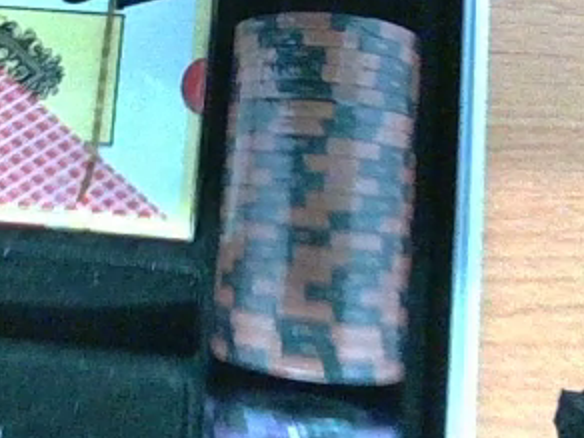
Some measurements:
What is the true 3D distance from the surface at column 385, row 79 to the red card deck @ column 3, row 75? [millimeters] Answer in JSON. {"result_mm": 79}
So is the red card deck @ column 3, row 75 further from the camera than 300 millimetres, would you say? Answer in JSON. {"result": false}
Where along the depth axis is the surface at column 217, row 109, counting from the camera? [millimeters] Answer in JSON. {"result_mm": 167}
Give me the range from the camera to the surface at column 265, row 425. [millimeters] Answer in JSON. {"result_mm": 150}
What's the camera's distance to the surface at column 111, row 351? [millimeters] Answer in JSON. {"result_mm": 171}
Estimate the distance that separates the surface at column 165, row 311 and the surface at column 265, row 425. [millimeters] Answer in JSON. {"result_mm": 36}
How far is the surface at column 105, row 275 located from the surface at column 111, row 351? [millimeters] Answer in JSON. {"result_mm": 17}
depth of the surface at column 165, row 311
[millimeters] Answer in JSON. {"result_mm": 172}
